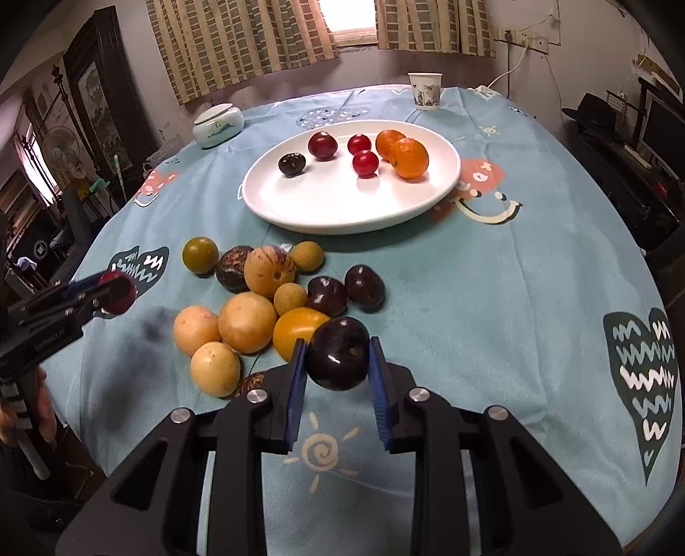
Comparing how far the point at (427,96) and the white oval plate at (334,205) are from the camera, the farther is the point at (427,96).
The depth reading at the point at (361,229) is 21.6 centimeters.
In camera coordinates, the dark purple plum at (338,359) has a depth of 10.9 centimeters.
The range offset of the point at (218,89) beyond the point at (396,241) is 72.3 centimeters.
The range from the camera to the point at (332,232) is 21.9 centimeters.
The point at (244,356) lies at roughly 18.5 centimeters from the camera.
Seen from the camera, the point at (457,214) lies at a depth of 23.7 centimeters.
